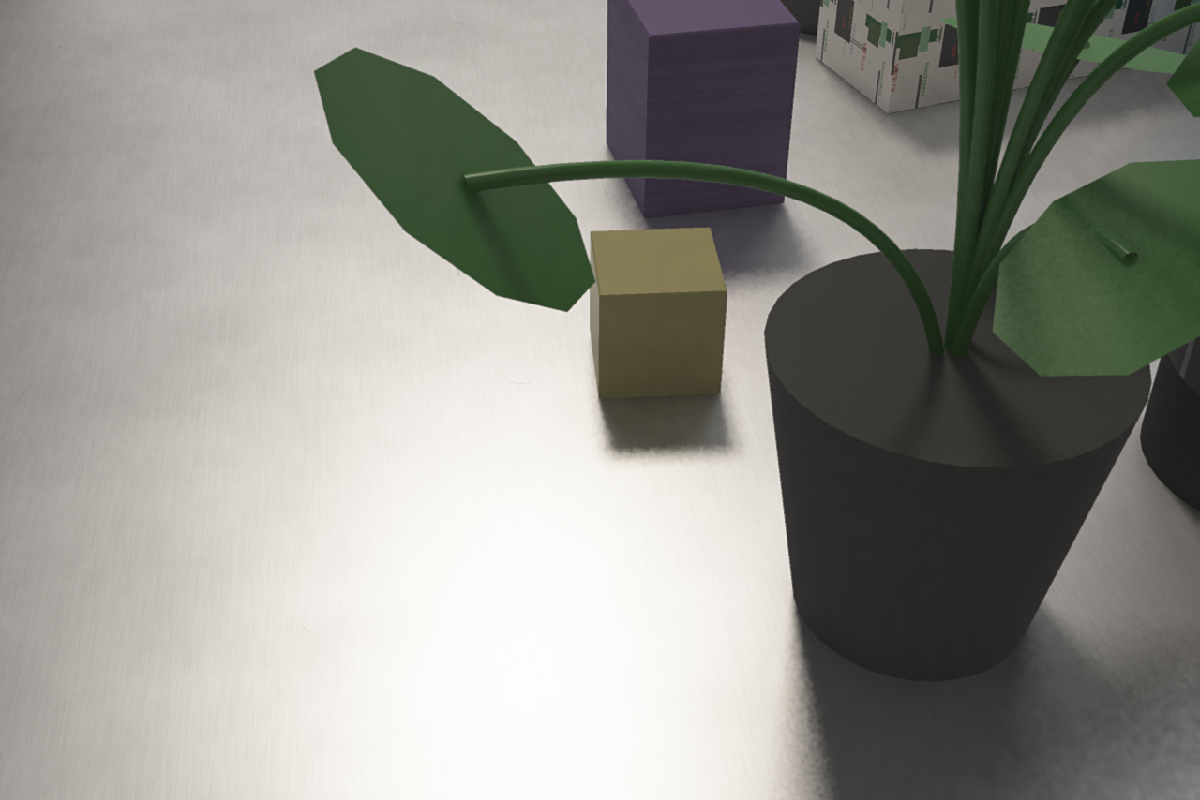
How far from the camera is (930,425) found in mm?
377

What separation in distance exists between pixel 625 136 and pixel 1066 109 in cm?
32.7

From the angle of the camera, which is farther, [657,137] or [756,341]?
[657,137]

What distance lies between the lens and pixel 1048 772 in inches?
15.96

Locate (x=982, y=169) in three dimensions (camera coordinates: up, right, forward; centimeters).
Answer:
(5.7, 9.3, 36.6)

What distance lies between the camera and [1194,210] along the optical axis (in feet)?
1.077

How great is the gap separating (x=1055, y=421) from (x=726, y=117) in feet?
0.919

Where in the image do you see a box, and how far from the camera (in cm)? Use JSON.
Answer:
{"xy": [700, 96], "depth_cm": 61.4}

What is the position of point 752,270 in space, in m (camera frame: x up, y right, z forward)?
(0.053, 0.062, 0.611)

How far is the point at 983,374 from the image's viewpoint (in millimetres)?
395

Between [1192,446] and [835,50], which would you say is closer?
[1192,446]

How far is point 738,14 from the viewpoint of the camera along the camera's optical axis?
611 millimetres

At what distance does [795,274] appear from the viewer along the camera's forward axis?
0.608 meters

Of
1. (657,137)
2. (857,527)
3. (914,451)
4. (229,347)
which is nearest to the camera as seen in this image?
(914,451)

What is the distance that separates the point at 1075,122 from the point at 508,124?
27.3 centimetres

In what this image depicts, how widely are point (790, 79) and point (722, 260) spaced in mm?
81

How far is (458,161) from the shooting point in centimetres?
32.7

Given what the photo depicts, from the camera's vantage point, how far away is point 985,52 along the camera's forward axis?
0.343 m
